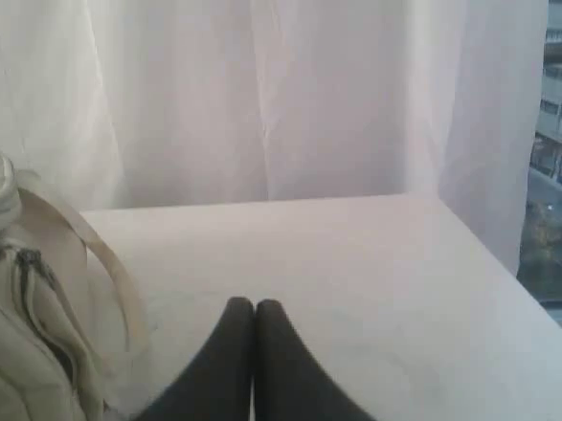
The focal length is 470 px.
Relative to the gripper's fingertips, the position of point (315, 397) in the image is lower.
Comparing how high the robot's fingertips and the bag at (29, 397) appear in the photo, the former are higher.
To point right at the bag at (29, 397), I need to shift 12.0 cm to the left and 11.3 cm down.
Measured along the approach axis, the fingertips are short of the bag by 10.5 cm.
